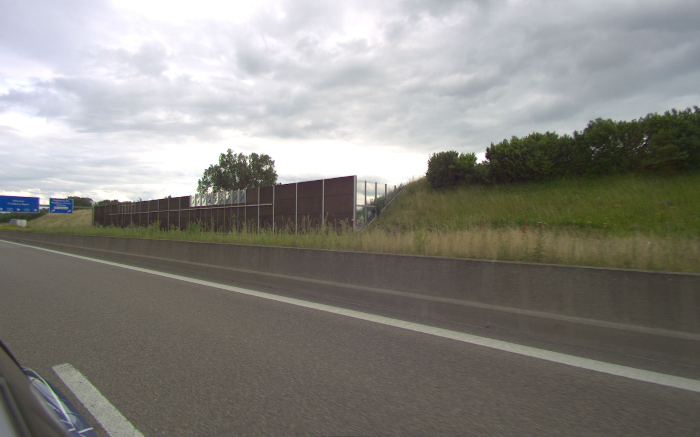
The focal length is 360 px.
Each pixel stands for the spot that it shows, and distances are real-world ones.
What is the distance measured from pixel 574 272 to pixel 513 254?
3.65 feet

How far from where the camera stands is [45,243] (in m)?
24.8

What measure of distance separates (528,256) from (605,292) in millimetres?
1142

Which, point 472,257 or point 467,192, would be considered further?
point 467,192

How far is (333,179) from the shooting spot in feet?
137

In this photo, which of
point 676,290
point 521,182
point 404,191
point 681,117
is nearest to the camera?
point 676,290

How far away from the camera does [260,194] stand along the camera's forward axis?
52038 millimetres

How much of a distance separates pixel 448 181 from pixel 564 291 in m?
41.1

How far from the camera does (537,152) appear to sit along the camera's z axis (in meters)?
36.9

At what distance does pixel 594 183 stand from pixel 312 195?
28883mm

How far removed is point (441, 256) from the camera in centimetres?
601

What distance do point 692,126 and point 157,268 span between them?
1536 inches

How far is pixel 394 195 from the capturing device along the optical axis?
50478 mm

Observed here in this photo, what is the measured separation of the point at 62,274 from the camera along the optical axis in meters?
11.0

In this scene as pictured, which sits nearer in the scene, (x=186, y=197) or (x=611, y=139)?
(x=611, y=139)

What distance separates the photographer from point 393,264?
6.24m

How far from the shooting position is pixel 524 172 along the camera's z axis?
38577 millimetres

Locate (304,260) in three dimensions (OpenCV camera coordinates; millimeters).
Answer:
(-836, 889, 7631)

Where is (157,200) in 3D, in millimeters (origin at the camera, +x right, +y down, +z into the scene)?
(-39228, -3444, 76289)

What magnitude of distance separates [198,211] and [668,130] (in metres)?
63.0

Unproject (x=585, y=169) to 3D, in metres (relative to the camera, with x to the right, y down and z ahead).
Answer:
(22.92, -4.37, 34.56)

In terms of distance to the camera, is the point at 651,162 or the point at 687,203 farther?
the point at 651,162

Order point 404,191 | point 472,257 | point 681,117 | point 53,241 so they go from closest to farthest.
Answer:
point 472,257, point 53,241, point 681,117, point 404,191
